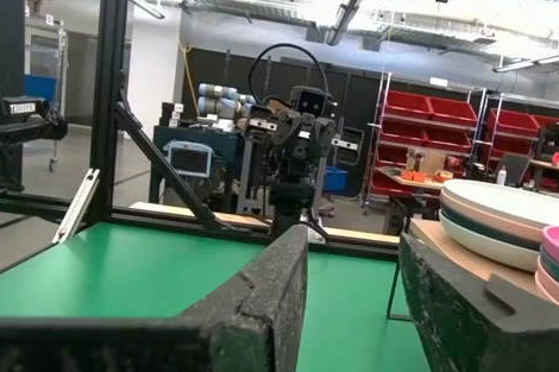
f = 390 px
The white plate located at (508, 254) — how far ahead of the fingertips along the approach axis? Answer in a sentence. Ignoring sideways offset, the white plate located at (508, 254) is ahead of the fingertips along the tool axis by 20.5 cm.
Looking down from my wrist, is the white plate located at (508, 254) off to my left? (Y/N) N
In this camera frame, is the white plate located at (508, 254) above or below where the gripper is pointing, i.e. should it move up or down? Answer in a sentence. To point right at the white plate located at (508, 254), the image-frame shift for the gripper is down.
